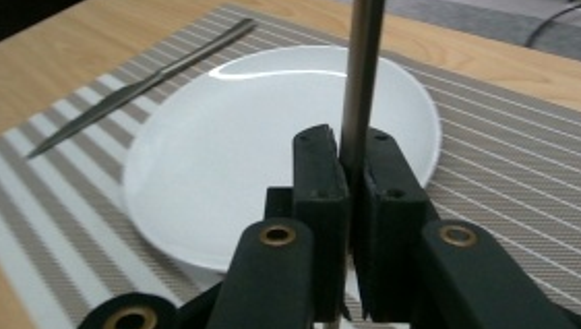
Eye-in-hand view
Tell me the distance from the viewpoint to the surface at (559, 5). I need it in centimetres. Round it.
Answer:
146 cm
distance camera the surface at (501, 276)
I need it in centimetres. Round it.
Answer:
6 cm
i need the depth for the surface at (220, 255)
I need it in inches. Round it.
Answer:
9 in
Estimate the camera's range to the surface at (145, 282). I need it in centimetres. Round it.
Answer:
25 cm
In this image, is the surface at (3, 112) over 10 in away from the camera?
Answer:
yes
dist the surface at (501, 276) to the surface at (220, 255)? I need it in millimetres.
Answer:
188 mm
